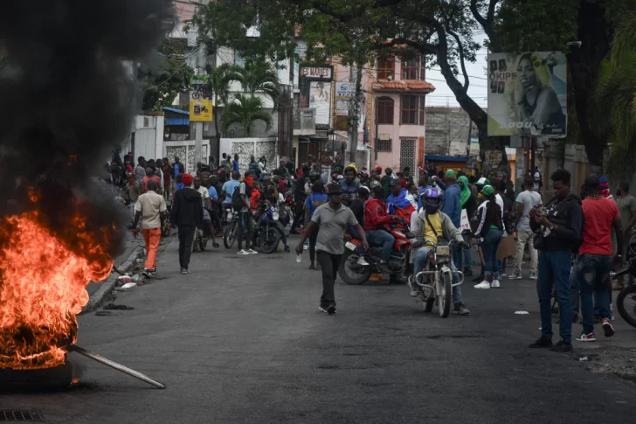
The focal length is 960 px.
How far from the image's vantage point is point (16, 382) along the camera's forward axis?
24.7 feet

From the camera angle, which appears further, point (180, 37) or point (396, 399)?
point (180, 37)

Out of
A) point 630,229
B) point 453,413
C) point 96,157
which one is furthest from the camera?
point 630,229

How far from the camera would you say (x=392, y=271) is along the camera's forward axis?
16.6 m

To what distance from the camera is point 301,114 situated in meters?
58.5

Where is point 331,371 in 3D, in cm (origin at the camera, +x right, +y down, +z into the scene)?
(12, 147, 883)

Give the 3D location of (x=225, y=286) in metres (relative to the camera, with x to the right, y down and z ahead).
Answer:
(-1.55, 1.25, 16.12)

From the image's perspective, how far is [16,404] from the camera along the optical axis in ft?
23.2

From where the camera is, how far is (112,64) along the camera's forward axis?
8.40 metres

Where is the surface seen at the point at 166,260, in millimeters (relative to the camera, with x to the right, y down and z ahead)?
(-3153, 1018, 19953)

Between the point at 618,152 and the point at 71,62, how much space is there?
1494cm

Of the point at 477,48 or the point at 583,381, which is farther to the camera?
the point at 477,48

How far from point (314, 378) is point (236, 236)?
46.3 feet

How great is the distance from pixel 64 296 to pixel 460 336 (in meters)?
4.98

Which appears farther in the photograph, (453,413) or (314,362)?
(314,362)

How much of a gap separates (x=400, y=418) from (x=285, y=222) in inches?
694

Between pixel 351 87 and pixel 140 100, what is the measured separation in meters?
39.9

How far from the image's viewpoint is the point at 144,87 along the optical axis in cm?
912

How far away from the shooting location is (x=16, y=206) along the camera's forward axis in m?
7.87

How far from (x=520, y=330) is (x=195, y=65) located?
98.4 ft

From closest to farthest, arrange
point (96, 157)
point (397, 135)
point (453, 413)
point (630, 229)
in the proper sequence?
point (453, 413), point (96, 157), point (630, 229), point (397, 135)

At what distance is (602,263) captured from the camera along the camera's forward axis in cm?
1092

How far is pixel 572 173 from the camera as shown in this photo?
34.0 metres
